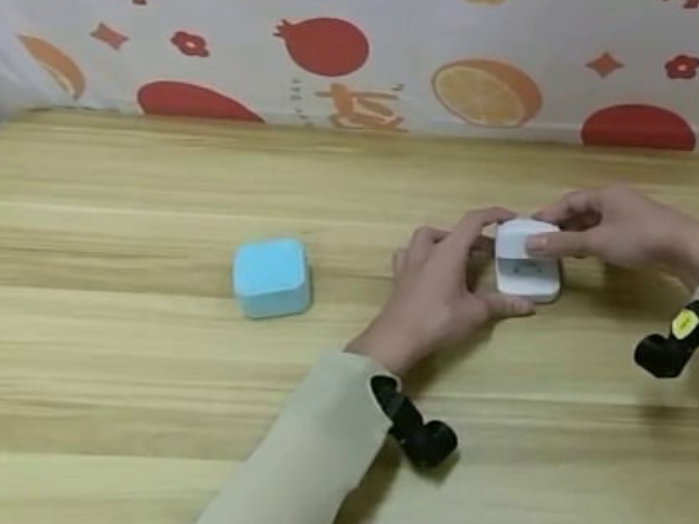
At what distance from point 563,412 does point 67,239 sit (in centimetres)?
43.6

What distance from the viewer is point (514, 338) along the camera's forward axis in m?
0.62

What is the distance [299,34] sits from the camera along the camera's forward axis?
2.193 feet

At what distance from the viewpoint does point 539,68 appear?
655 mm

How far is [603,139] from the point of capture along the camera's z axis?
73.3 centimetres

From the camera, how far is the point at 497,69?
668 millimetres

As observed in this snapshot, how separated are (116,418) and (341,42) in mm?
354

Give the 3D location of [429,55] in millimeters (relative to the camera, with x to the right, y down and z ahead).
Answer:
(65, -195, 667)

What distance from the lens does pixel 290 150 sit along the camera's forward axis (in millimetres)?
788

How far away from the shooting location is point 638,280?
2.090ft

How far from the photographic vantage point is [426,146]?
0.77 m

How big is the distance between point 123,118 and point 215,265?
21.4 centimetres

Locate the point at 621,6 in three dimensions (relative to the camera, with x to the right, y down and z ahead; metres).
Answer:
(0.207, -0.221, 0.576)

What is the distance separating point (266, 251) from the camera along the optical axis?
645 mm

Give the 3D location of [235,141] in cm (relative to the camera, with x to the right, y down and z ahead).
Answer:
(-10.4, -12.7, 79.2)
